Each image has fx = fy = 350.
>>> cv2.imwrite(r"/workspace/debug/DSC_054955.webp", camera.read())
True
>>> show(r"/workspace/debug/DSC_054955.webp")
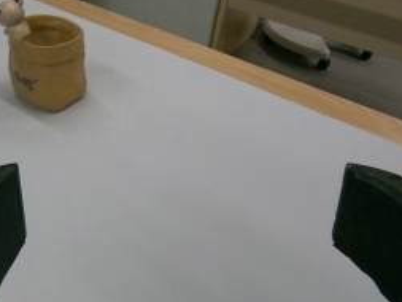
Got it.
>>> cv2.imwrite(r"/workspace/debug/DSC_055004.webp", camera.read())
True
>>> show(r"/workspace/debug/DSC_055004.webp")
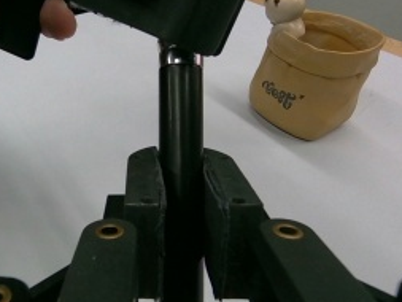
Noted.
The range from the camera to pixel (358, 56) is 248 mm.
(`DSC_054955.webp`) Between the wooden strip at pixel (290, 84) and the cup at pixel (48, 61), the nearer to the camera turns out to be the cup.
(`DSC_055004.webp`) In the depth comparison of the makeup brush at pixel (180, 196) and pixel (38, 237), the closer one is the makeup brush at pixel (180, 196).
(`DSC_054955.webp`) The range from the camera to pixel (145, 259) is 251 mm.
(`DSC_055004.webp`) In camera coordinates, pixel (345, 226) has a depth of 233 mm.
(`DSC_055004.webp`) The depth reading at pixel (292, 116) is 283 mm.
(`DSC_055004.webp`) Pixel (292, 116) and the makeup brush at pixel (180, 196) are 217 mm apart.
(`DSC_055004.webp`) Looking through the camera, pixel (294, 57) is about 263 mm away.
